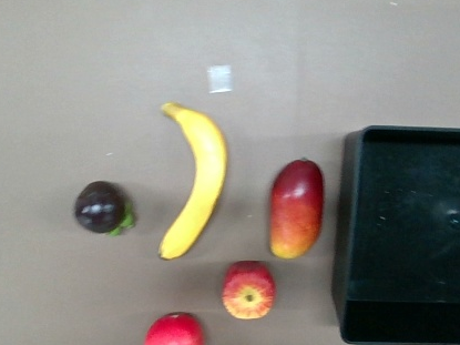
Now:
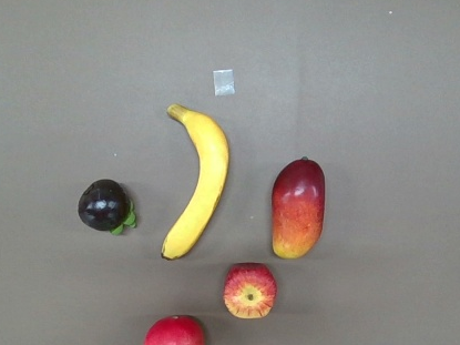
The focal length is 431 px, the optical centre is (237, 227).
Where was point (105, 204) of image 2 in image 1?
[102, 208]
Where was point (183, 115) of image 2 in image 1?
[178, 114]
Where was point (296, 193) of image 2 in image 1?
[295, 195]
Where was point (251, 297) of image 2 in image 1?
[250, 299]
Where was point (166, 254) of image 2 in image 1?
[164, 255]
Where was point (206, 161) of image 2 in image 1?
[203, 161]
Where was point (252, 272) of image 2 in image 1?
[251, 274]
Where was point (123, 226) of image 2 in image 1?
[120, 228]
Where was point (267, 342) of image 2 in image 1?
[266, 338]
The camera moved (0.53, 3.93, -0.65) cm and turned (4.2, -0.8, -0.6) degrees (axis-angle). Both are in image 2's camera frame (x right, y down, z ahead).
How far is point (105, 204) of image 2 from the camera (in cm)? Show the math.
Same point in image 1: (102, 208)
Lens distortion: small
Corrected for the turn = (102, 208) rotated by (-4.2, 0.8, 0.6) degrees = (109, 238)
Shift in y = 238 - 204 = 34 px
Pixels from centre = 238 - 227 = 11 px
Depth = (focal length * move down - pixels from centre * move ahead) / shift = (431 * 3.93 - 11 * (-0.65)) / 34 = (1693.83 - (-7.15)) / 34 = 1700.98 / 34 = 50.0 cm
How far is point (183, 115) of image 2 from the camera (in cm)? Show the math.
Same point in image 1: (178, 114)
Lens distortion: small
Corrected for the turn = (178, 114) rotated by (-4.2, 0.8, 0.6) degrees = (186, 147)
Shift in y = 147 - 115 = 32 px
Pixels from centre = 147 - 227 = -80 px
Depth = (focal length * move down - pixels from centre * move ahead) / shift = (431 * 3.93 - (-80) * (-0.65)) / 32 = (1693.83 - 52) / 32 = 1641.83 / 32 = 51.3 cm
